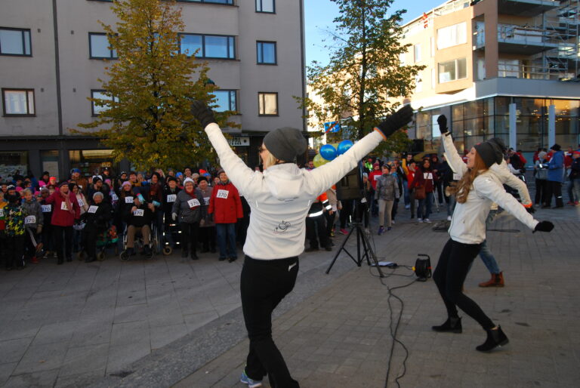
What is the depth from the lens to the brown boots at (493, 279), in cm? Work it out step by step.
Edge pixels: (479, 284), (504, 283)
Actual span parallel to the image plane ~ 29.9 cm
Apparent span = sqrt((504 - 479)**2 + (284 - 283)**2) = 25 px
Focal length ~ 440 px
Depth = focal length * actual span / apparent span = 440 * 29.9 / 25 = 526.2 cm
